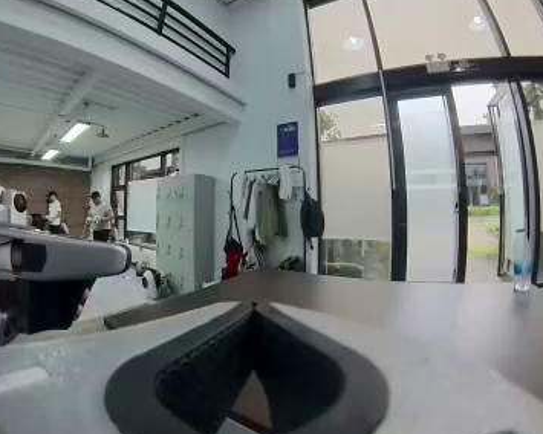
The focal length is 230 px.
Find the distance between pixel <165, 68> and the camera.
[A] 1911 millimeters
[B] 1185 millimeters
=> [A]
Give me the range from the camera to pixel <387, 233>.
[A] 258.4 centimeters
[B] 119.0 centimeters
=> [A]
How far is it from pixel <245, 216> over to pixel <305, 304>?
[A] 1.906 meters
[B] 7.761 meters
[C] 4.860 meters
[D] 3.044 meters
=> [A]
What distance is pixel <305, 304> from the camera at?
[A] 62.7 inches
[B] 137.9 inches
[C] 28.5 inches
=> [C]
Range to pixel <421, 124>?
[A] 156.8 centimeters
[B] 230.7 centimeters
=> [B]
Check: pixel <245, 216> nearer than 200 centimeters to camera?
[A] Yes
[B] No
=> [B]
